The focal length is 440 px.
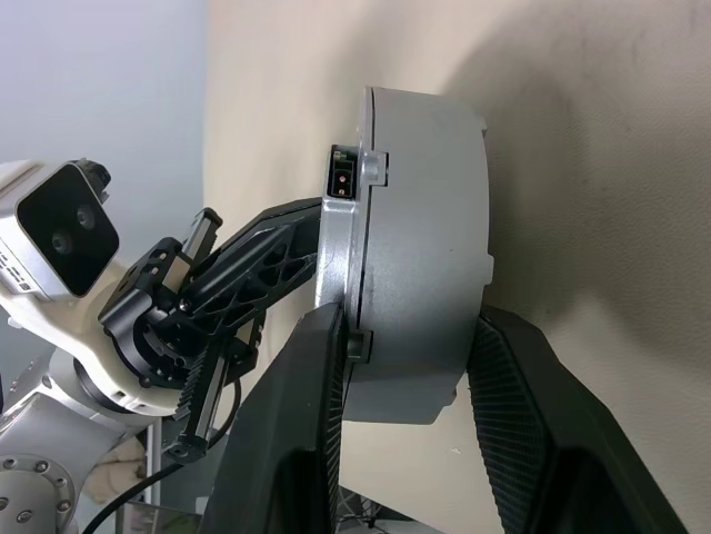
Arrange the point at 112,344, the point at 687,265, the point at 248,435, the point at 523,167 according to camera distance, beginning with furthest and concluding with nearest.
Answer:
the point at 112,344 → the point at 523,167 → the point at 687,265 → the point at 248,435

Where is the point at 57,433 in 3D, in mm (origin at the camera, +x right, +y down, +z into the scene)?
(-134, 77, 199)

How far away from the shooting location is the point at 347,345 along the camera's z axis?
0.281 ft

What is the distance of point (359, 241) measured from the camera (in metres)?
0.083

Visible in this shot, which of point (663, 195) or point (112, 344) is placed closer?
point (663, 195)

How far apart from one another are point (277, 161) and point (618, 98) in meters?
0.257

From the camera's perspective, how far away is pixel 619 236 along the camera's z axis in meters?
0.093

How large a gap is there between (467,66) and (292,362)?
0.113 metres

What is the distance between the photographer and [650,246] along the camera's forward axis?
0.288 feet

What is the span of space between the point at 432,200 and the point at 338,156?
0.026 meters

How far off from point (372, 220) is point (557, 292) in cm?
5.3

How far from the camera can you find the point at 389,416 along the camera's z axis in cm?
10.2

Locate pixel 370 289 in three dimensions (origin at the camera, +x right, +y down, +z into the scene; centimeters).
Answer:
(0.4, 0.4, 8.3)

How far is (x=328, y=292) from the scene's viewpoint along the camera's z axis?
9.2 centimetres

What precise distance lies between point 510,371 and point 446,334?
0.057 ft

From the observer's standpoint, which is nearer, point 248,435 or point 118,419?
point 248,435

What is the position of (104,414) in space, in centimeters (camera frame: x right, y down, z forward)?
(-11.4, 6.9, 20.2)

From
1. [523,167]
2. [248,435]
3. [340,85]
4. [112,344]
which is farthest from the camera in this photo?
[340,85]

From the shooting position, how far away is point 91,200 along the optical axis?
0.156 m

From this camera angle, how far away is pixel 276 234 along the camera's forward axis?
14.2 cm

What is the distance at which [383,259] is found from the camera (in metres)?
0.083

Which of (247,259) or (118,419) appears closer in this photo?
(247,259)

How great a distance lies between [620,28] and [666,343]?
0.067 metres
